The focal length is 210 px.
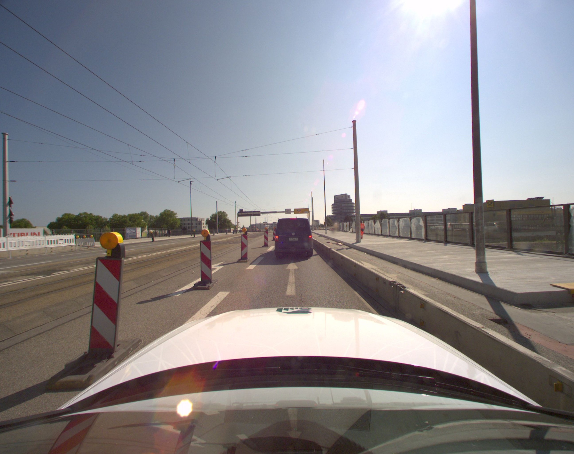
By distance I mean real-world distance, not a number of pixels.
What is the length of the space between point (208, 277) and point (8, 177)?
24540 millimetres

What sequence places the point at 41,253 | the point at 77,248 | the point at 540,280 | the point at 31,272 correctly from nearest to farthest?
the point at 540,280, the point at 31,272, the point at 41,253, the point at 77,248

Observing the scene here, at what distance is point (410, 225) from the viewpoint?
1730 centimetres

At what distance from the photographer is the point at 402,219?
62.2ft

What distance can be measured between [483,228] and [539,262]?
265 centimetres

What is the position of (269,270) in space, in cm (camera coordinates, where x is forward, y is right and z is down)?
(758, -76, 155)

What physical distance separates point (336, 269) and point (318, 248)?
6705 mm

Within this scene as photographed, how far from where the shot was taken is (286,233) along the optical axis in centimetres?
1014

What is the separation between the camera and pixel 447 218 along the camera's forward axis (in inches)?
536

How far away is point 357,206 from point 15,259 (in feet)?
79.7

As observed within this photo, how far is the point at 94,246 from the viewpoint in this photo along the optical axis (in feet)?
71.2

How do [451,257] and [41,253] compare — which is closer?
[451,257]

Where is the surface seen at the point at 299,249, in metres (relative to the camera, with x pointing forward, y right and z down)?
(10.00, 0.41, 1.08)

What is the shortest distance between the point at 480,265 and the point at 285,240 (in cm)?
691

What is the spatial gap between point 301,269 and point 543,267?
6950 millimetres

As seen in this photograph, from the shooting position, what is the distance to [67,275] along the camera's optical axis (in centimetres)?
649

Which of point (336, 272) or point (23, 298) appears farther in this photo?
point (336, 272)

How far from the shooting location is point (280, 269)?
7.58 meters

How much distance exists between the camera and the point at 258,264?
8.96 metres

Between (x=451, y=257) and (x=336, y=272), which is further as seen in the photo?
(x=451, y=257)

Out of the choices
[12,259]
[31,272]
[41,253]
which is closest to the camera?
[31,272]

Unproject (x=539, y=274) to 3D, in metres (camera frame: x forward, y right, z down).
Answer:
(5.31, 6.14, 1.20)

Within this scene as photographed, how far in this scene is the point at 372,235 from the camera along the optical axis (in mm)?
23356
